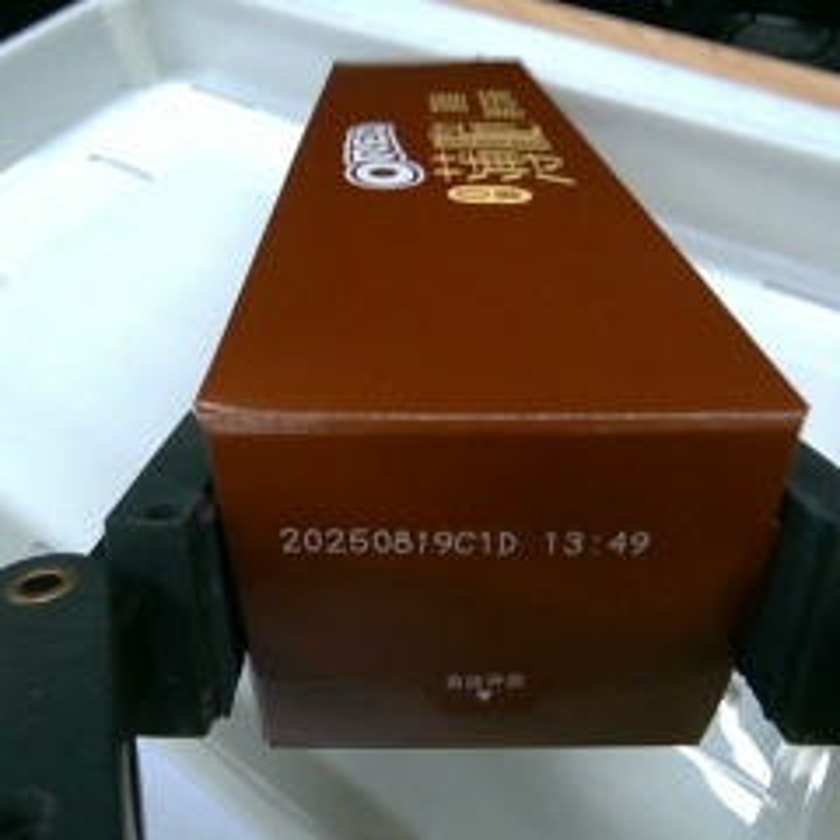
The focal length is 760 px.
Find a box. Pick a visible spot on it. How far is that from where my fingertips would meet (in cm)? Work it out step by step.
Where the fingertips would meet: pixel (464, 464), depth: about 11.2 cm
Box: pixel (502, 414), depth: about 6.9 cm
Forward = object depth - fingertip depth = 6.9 - 11.2 = -4.3 cm
Right of the fingertips: about 0.0 cm
Down from the fingertips: about -0.7 cm
Distance = sqrt(forward^2 + right^2 + down^2) = sqrt((-4.3)^2 + 0.0^2 + (-0.7)^2) = 4.4 cm
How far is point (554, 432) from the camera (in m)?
0.069
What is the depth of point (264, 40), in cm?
27.7
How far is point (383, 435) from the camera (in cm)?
6.9
